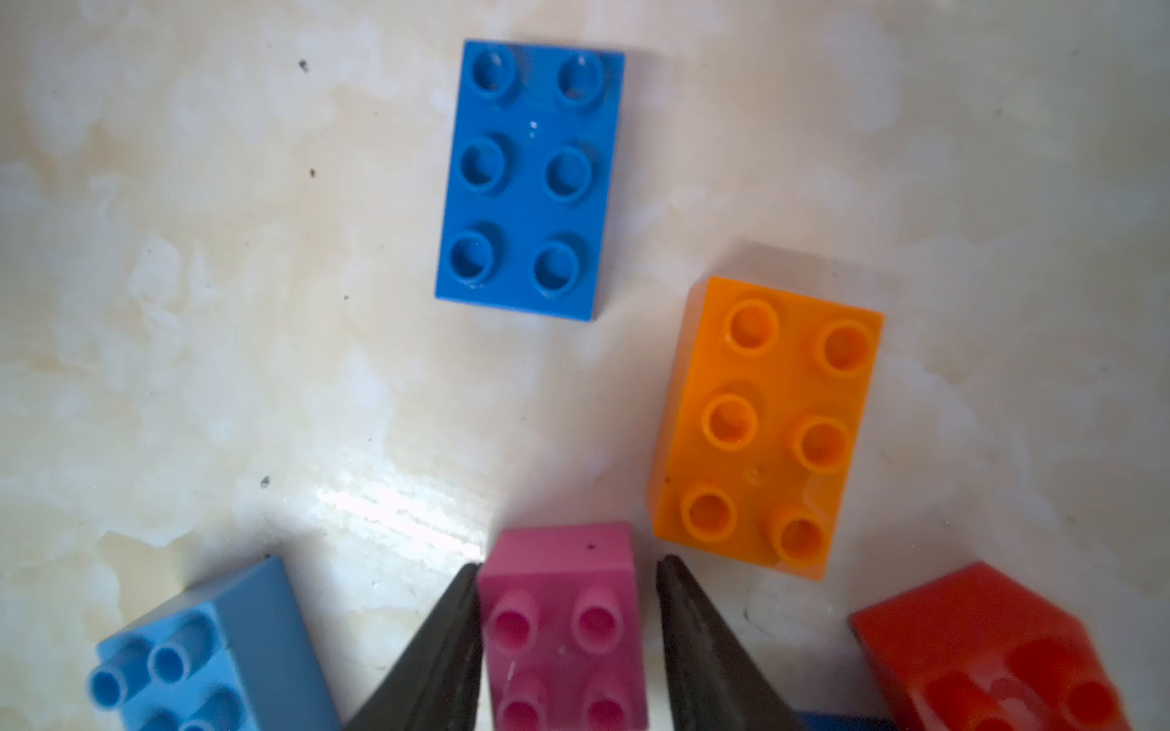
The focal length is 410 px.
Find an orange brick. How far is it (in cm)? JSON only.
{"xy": [774, 359], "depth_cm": 8.3}
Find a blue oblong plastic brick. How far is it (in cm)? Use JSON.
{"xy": [538, 95], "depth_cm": 8.2}
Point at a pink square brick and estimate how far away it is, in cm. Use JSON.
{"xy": [558, 589], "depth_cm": 8.3}
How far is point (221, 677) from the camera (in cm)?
9.1
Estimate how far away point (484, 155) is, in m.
0.084
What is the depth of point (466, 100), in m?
0.084
